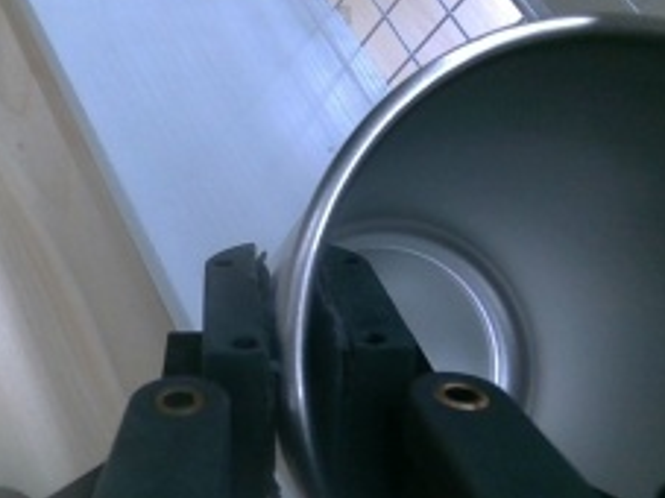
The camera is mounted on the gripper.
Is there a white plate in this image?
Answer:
no
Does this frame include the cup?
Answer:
yes
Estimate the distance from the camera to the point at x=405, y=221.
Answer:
approximately 7.1 in
